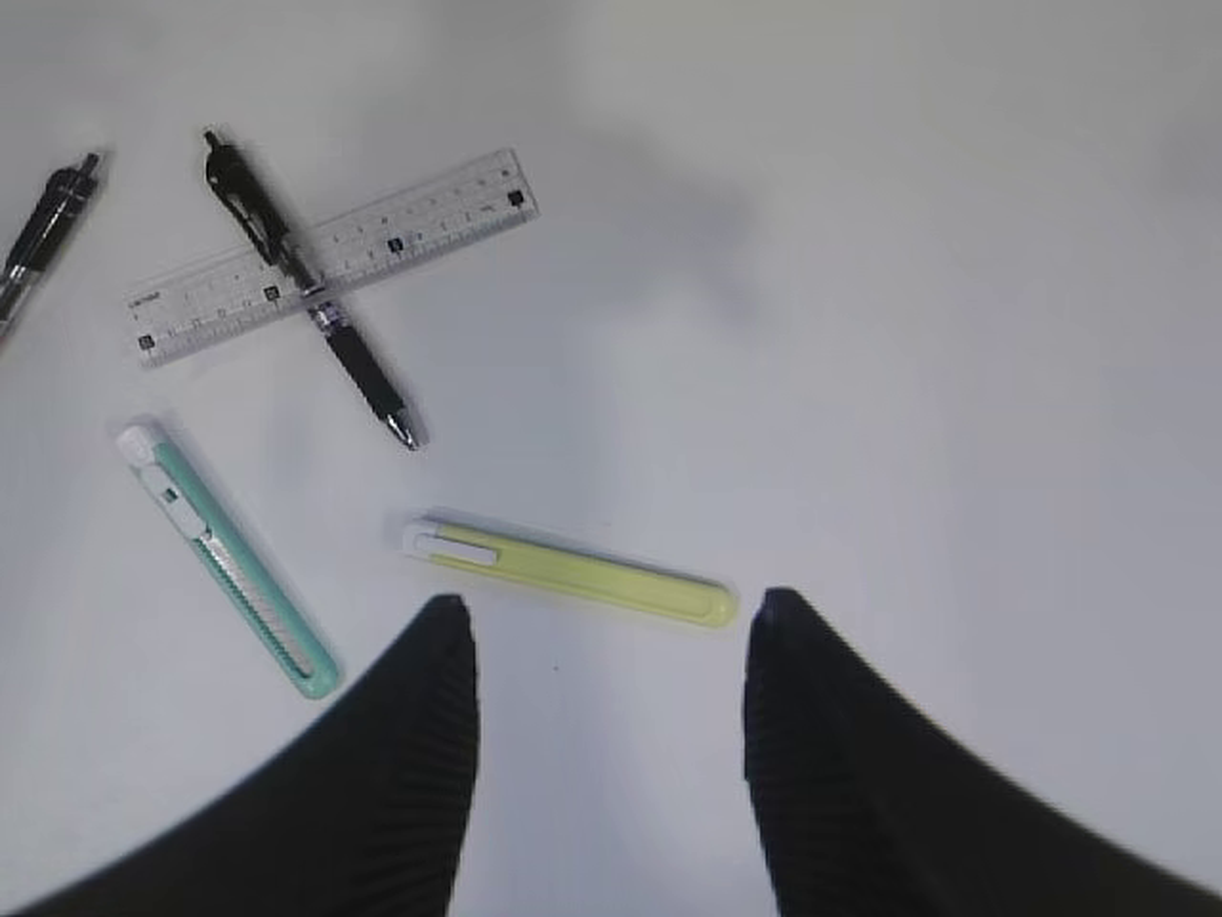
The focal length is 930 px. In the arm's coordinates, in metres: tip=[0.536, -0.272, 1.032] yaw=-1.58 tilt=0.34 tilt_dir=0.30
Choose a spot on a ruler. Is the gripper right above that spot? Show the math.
Ruler: at (188, 310)
Spot straight below the gripper: (660, 426)
Error right in the image ≈ -0.179 m
Error up in the image ≈ 0.043 m
Image right, in the arm's axes = (cos(yaw), sin(yaw)) = (cos(-1.58), sin(-1.58)) = (-0.009, -1.000)
Image up, in the arm's axes = (-sin(yaw), cos(yaw)) = (1.000, -0.009)
Move = error right · image right + error up · image up = -0.179 · (-0.009, -1.000) + 0.043 · (1.000, -0.009) = (0.045, 0.179) m
Target = tip + move = (0.536, -0.272) + (0.045, 0.179) = (0.581, -0.093) m
Distance to move = √(0.045² + 0.179²) = 0.185 m
Lined up (within 0.02 m)? 0.185 ≥ 0.02, so no
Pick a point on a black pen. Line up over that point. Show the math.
Black pen: at (226, 172)
Spot straight below the gripper: (660, 426)
Error right in the image ≈ -0.168 m
Error up in the image ≈ 0.096 m
Image right, in the arm's axes = (cos(yaw), sin(yaw)) = (cos(-1.58), sin(-1.58)) = (-0.009, -1.000)
Image up, in the arm's axes = (-sin(yaw), cos(yaw)) = (1.000, -0.009)
Move = error right · image right + error up · image up = -0.168 · (-0.009, -1.000) + 0.096 · (1.000, -0.009) = (0.098, 0.167) m
Target = tip + move = (0.536, -0.272) + (0.098, 0.167) = (0.634, -0.105) m
Distance to move = √(0.098² + 0.167²) = 0.194 m
Lined up already (within 0.02 m)? 0.194 ≥ 0.02, so no
